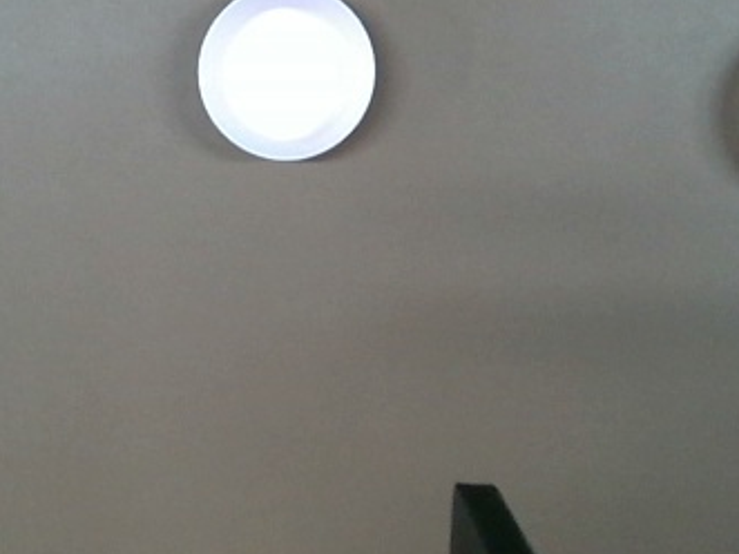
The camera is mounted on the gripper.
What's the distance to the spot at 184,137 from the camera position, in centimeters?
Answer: Approximately 62.2 centimeters
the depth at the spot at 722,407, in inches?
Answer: Approximately 27.2 inches
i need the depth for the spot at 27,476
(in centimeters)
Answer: Approximately 66.0 centimeters
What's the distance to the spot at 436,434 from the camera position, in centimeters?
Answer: Approximately 67.9 centimeters
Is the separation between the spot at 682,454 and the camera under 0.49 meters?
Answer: No
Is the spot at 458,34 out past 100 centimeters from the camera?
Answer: No
